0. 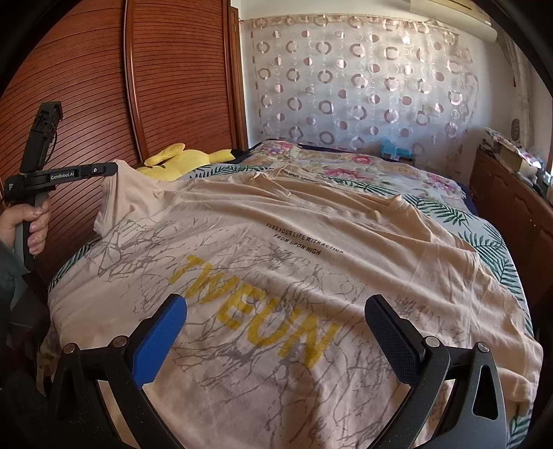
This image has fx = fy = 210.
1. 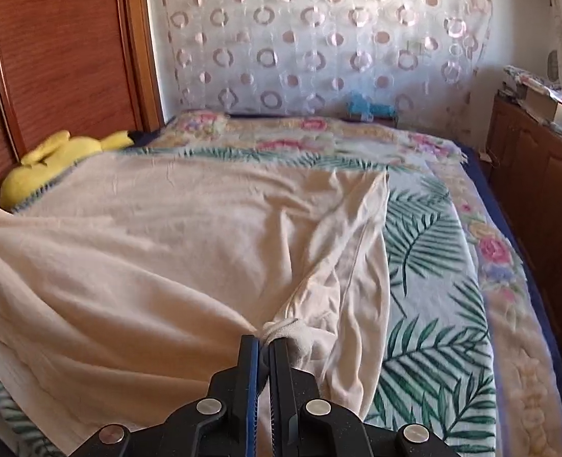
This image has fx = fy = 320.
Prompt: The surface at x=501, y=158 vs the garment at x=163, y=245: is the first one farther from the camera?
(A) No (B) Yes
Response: (B) Yes

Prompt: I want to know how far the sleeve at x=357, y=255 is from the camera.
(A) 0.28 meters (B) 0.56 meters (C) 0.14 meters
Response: (A) 0.28 meters

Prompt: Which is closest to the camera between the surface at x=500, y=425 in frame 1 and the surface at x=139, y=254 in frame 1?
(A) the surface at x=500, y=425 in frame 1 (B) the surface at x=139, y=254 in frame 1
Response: (B) the surface at x=139, y=254 in frame 1

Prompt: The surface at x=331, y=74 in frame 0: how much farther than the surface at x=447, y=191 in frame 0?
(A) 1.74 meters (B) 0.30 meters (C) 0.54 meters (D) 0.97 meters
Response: (C) 0.54 meters

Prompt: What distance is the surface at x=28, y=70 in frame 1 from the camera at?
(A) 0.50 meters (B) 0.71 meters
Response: (B) 0.71 meters

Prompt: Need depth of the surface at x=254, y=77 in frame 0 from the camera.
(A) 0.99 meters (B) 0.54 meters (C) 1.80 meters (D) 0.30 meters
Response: (C) 1.80 meters

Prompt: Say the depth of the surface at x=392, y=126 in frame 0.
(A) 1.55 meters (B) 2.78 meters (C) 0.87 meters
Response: (A) 1.55 meters

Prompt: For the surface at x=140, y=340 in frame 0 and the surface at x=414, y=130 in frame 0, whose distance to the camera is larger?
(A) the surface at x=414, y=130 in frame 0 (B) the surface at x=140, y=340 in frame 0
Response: (A) the surface at x=414, y=130 in frame 0

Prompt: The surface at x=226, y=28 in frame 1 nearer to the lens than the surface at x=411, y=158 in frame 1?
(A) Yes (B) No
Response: (B) No

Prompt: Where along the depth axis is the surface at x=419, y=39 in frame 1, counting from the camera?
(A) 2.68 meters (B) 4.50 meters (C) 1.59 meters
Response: (C) 1.59 meters

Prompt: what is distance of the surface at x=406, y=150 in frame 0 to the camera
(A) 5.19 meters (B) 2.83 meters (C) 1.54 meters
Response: (C) 1.54 meters

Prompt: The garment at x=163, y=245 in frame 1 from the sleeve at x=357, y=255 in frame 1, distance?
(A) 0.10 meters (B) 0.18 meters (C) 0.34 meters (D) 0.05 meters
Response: (B) 0.18 meters

